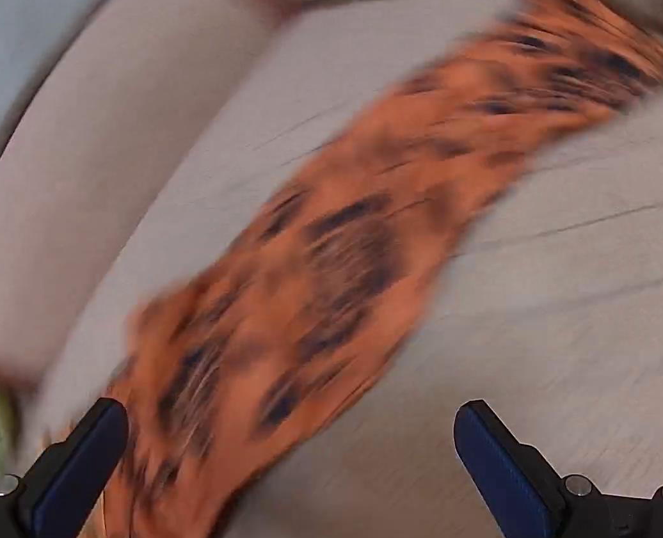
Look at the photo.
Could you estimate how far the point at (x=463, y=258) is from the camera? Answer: About 18.1 centimetres
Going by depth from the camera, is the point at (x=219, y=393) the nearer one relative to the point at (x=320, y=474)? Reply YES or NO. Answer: NO
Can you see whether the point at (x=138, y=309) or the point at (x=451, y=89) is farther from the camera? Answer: The point at (x=138, y=309)
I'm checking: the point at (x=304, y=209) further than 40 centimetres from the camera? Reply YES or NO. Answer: NO
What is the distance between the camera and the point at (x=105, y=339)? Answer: About 36.2 centimetres
